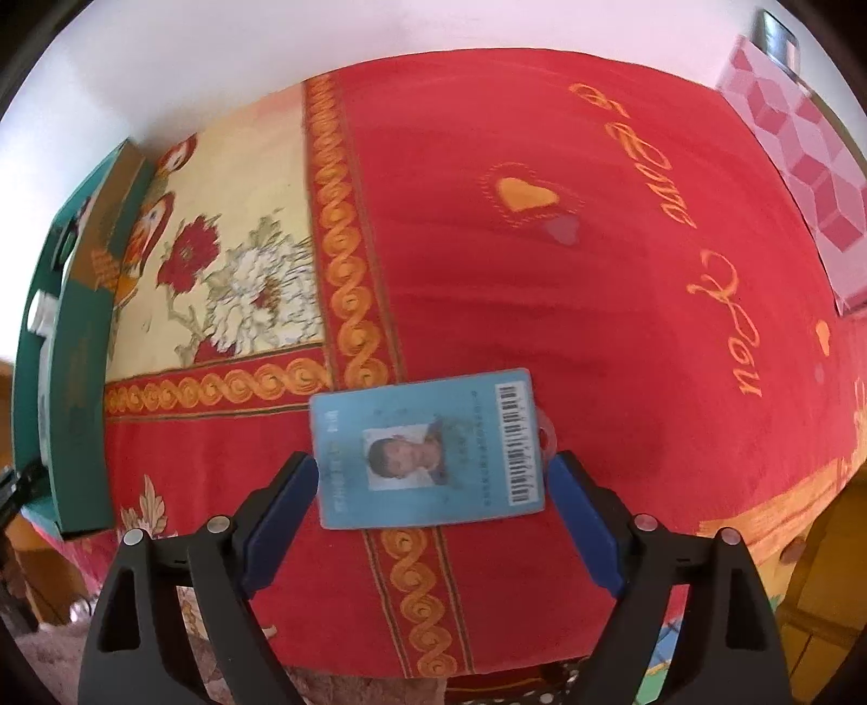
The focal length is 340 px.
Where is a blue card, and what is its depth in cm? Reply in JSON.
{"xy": [440, 451], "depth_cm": 11.5}
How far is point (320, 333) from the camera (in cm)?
13.1
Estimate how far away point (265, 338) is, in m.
0.13
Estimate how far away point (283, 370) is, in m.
0.13
